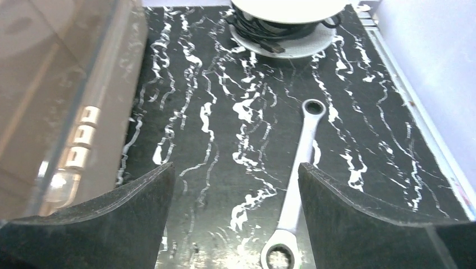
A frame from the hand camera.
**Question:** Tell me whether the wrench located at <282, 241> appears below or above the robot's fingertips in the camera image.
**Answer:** below

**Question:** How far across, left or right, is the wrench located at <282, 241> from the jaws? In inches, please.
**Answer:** 2 right

